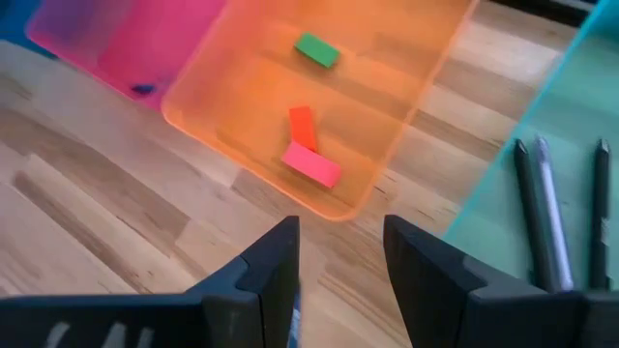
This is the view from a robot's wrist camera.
<question>In the camera image, which side of the hand is the green eraser near (310,44) on: right or left?</question>
<answer>left</answer>
<question>Is the Euclidean distance from the gripper fingertips to the orange bin near (248,80) at most 50 cm? Return a boolean.</question>
<answer>True</answer>
<question>Does a 10 cm forward stroke of the gripper carry the fingertips past the green eraser near (310,44)? Return a boolean.</question>
<answer>False</answer>
